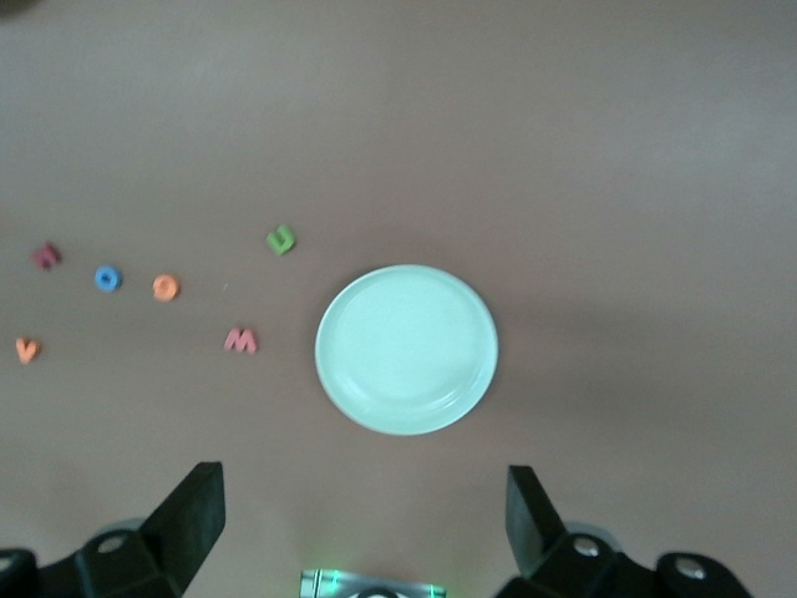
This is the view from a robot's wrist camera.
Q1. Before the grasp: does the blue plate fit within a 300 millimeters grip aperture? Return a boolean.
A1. true

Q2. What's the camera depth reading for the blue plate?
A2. approx. 545 millimeters

